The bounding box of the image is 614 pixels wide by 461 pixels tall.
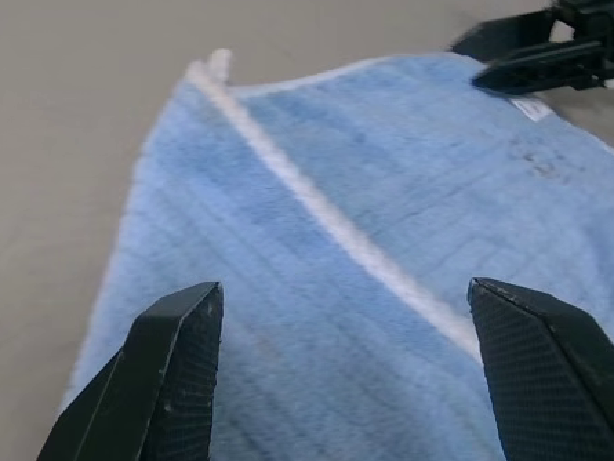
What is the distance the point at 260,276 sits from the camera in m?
0.175

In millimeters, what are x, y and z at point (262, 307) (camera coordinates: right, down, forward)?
(-14, 24, 166)

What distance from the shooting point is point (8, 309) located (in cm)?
15.2

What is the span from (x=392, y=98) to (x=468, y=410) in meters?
0.199

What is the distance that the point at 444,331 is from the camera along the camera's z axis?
180 millimetres

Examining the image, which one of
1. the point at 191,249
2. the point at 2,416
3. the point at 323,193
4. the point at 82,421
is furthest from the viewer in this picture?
the point at 323,193

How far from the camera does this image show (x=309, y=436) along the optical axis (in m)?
0.138

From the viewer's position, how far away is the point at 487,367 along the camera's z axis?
0.331 feet

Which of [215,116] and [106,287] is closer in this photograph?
[106,287]

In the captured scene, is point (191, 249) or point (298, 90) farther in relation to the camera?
point (298, 90)

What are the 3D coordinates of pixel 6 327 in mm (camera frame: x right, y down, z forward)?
(-84, 27, 148)

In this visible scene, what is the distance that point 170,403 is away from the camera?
6.9cm

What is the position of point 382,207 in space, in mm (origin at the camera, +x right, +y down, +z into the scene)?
(32, -10, 234)

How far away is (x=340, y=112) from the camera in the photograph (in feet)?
0.931

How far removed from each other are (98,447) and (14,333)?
0.343 ft

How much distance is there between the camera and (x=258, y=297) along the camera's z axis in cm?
16.9

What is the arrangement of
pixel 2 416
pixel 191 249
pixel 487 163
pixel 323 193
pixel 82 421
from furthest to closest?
pixel 487 163
pixel 323 193
pixel 191 249
pixel 2 416
pixel 82 421

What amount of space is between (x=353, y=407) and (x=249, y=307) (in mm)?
43

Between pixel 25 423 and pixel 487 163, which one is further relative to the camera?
pixel 487 163

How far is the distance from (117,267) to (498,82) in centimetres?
27.8

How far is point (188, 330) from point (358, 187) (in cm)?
16.8

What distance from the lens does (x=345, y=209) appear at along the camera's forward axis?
0.225m

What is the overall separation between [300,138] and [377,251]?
7.8cm
